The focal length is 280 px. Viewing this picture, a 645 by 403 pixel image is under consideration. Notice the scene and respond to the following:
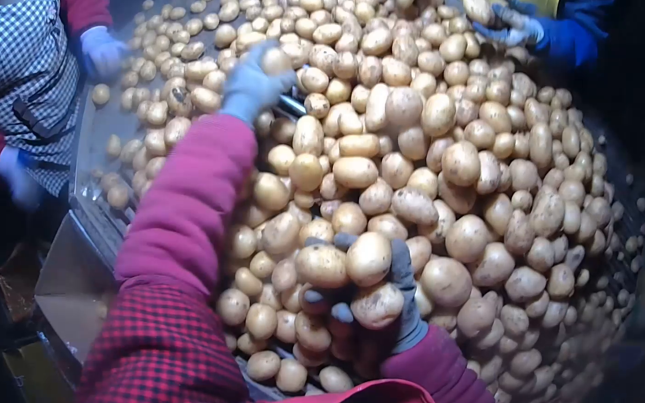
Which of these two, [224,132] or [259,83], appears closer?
[224,132]

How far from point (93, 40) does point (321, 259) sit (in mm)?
702

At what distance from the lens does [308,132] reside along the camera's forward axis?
1.390 ft

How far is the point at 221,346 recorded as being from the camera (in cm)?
19.3

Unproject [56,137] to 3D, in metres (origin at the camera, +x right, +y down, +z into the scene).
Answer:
(-0.733, -0.161, 0.507)

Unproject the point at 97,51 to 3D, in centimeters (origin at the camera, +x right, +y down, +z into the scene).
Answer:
(-51.4, -33.9, 42.6)

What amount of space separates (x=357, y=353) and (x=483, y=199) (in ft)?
0.966

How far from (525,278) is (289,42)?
1.816 ft

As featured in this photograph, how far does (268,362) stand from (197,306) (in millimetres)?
206

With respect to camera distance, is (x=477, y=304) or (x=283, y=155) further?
(x=283, y=155)

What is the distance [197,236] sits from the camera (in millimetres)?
265

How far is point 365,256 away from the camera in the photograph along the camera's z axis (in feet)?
0.890

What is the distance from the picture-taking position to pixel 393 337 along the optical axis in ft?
1.038

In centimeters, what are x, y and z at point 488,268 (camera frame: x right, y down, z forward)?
(22.7, 9.4, 33.0)

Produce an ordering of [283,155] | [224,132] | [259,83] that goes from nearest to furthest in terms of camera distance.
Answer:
[224,132]
[259,83]
[283,155]

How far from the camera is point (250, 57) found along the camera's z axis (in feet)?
1.207

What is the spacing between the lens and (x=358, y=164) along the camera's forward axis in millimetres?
377

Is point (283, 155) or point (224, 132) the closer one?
point (224, 132)

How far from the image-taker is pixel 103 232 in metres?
0.414

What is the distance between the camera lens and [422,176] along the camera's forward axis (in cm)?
38.9

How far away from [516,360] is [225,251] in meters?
0.503

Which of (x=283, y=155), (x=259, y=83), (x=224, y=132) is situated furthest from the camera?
(x=283, y=155)

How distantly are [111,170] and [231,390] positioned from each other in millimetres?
519
